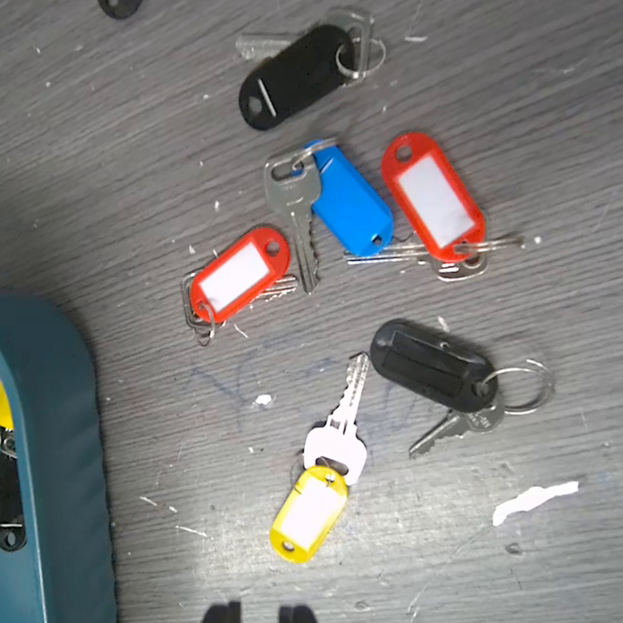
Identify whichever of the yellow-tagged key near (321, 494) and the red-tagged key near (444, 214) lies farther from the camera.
the yellow-tagged key
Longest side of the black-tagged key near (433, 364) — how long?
~5.0 cm
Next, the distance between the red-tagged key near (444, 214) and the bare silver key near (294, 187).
~5.9 cm
